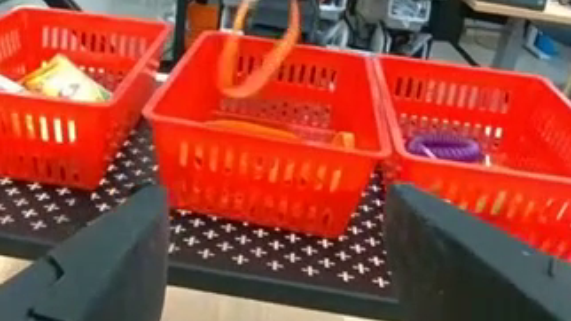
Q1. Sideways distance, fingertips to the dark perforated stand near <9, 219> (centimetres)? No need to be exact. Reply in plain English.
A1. The side-to-side move that centers the gripper on the dark perforated stand near <9, 219> is 11 centimetres left.

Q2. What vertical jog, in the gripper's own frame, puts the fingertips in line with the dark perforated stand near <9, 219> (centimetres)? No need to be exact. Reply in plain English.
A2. In the gripper frame, the vertical correction needed to align with the dark perforated stand near <9, 219> is 9 centimetres down.

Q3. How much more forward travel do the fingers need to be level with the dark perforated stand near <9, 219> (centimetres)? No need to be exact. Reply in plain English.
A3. The forward offset of the dark perforated stand near <9, 219> from the gripper's fingertips along the gripper's axis is 14 centimetres.

